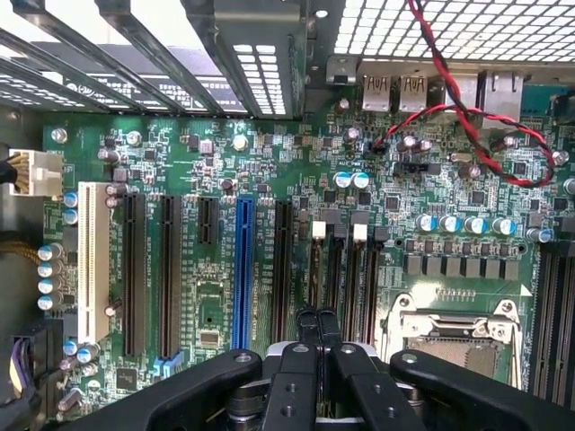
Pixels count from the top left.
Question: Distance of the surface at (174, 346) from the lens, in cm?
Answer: 19.4

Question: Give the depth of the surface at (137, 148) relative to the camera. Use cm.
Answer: 19.2

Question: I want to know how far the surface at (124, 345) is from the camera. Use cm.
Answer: 19.0

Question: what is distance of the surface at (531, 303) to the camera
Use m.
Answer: 0.191

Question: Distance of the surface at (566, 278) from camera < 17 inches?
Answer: Yes

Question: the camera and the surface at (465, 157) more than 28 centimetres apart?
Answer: No

